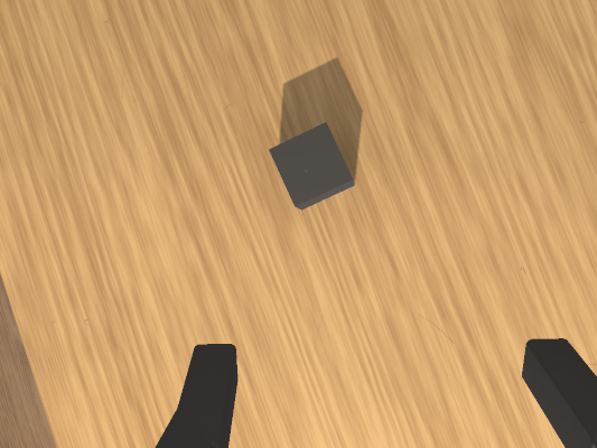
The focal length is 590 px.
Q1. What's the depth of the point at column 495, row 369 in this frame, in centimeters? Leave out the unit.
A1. 30.2

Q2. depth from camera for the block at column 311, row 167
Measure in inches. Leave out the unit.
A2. 11.2

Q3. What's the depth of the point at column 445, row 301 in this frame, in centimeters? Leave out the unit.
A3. 30.6

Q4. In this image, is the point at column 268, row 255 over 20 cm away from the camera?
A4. yes

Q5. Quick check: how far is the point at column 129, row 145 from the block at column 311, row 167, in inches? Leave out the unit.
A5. 4.4

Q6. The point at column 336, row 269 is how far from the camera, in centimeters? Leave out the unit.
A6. 31.3

